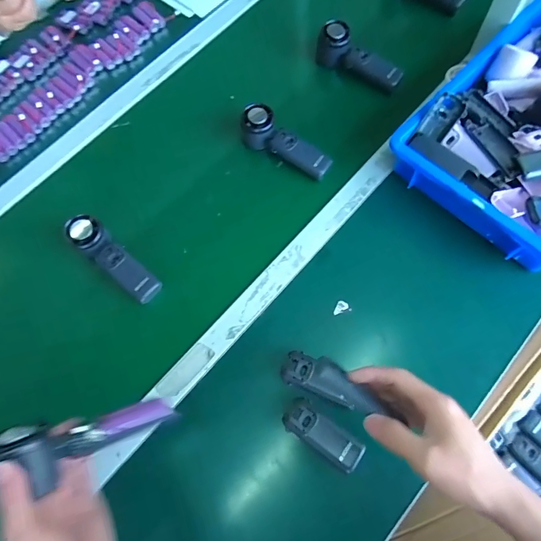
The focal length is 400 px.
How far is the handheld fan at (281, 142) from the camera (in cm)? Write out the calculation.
Edge pixels: (242, 112), (321, 178)
Physical size parallel to the image plane ≈ 16.9 cm
Size in pixels = √((321 − 242)² + (178 − 112)²) = 103 px
Depth = focal length × physical size ÷ size in pixels = 400 × 16.9 ÷ 103 = 65.6 cm
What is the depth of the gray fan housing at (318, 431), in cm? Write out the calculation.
Edge pixels: (288, 409), (359, 462)
Physical size parallel to the image plane ≈ 11.2 cm
Size in pixels = √((359 − 288)² + (462 − 409)²) = 89 px
Depth = focal length × physical size ÷ size in pixels = 400 × 11.2 ÷ 89 = 50.3 cm
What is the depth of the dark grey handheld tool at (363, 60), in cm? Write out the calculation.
Edge pixels: (317, 38), (403, 72)
Physical size parallel to the image plane ≈ 16.3 cm
Size in pixels = √((403 − 317)² + (72 − 38)²) = 92 px
Depth = focal length × physical size ÷ size in pixels = 400 × 16.3 ÷ 92 = 70.9 cm
